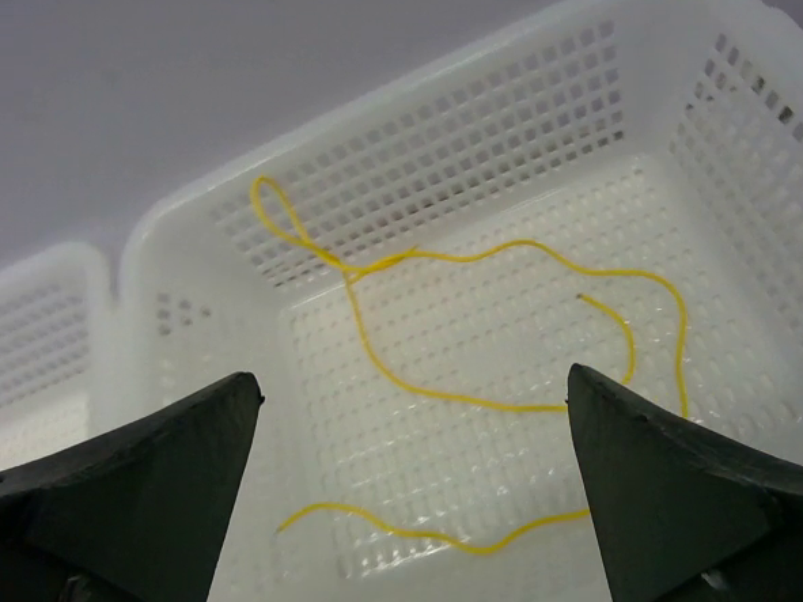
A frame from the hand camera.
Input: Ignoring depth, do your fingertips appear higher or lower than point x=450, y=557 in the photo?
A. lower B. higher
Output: B.
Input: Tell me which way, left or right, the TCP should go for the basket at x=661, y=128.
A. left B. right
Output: B.
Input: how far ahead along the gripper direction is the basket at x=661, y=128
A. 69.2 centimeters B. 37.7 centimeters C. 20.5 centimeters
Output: C.
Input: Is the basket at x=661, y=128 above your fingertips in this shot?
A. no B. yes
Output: B.
